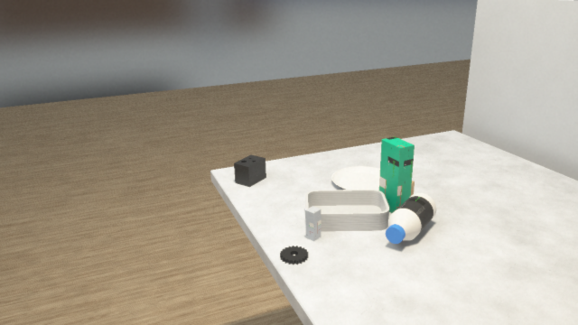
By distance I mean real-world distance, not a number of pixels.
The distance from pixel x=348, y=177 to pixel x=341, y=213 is 23.8 cm.
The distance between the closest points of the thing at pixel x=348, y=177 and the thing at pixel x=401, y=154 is 3.1 cm.
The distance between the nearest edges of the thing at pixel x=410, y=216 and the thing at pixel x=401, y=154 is 1.0 cm.
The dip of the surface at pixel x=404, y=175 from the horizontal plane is 90 deg.
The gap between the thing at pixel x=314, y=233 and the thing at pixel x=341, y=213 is 1.0 cm.
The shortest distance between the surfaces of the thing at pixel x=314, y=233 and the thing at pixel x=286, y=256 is 3.5 cm.
